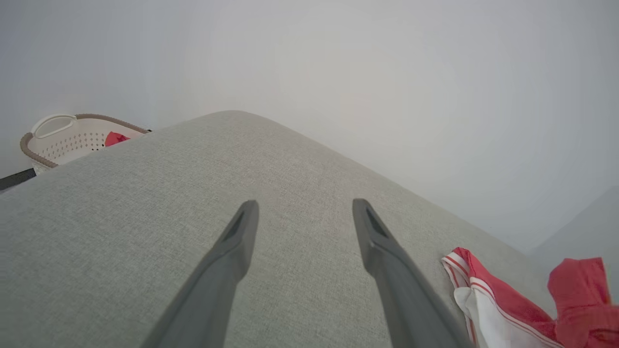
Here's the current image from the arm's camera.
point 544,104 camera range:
51.9 cm
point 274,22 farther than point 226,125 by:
16.5 cm
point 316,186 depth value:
34.4 cm
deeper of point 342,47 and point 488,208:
Point 488,208
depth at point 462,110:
57.4 cm
